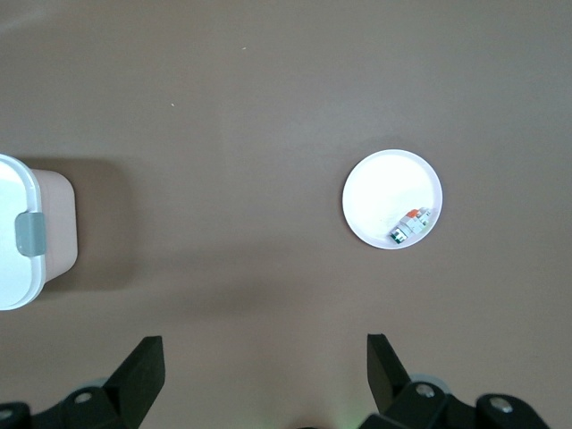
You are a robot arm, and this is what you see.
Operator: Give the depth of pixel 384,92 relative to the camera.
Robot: 63.4 cm
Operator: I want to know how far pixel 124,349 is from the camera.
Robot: 68.8 cm
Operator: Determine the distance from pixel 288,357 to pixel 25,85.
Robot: 72.1 cm
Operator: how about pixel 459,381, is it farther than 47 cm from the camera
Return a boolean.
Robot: True
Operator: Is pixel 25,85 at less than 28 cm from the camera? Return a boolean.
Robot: False
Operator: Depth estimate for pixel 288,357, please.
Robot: 68.7 cm
